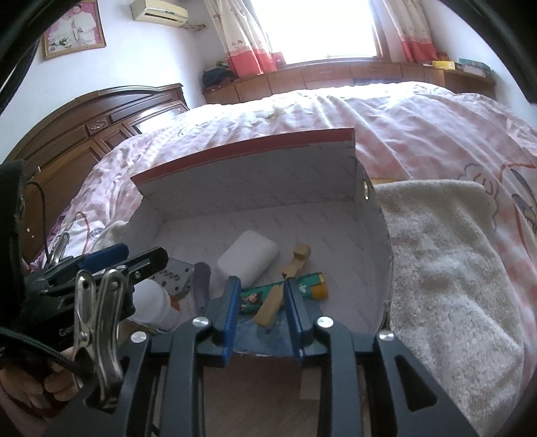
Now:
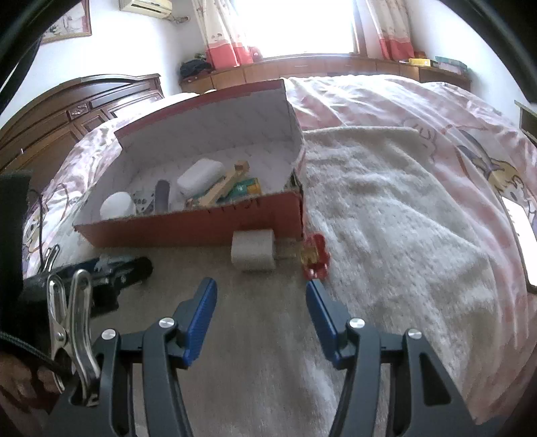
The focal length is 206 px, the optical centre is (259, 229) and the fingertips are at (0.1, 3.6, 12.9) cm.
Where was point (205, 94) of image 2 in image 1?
[247, 141]
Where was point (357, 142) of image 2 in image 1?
[426, 206]
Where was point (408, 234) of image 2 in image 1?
[469, 347]
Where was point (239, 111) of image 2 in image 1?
[290, 165]
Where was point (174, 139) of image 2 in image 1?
[207, 192]
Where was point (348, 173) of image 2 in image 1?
[421, 260]
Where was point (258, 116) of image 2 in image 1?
[316, 173]
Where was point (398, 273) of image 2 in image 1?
[451, 391]
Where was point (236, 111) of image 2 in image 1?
[286, 164]
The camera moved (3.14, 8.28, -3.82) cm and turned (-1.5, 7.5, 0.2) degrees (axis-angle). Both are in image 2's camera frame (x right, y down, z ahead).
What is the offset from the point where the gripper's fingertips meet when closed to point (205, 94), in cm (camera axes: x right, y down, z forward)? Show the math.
Match in image 1: (247, 141)
Lens distortion: too large to triangulate
Depth by eye ≈ 20.9 cm
Right of the camera ≈ -6.7 cm
Down from the camera ≈ -16.8 cm
From the fingertips = (right, down, depth) - fingertips = (-6.7, -16.8, 20.9) - (0.1, 3.6, 12.9) = (-6.8, -20.4, 8.0) cm
Would the fingertips close on that exact spot? no
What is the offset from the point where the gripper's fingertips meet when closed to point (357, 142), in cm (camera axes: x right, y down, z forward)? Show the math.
Match in image 1: (426, 206)
Lens distortion: too large to triangulate
Depth by eye ≈ 23.0 cm
Right of the camera ≈ 12.9 cm
Down from the camera ≈ -11.4 cm
From the fingertips = (right, down, depth) - fingertips = (12.9, -11.4, 23.0) - (0.1, 3.6, 12.9) = (12.8, -15.0, 10.1) cm
Would the fingertips close on that exact spot? no
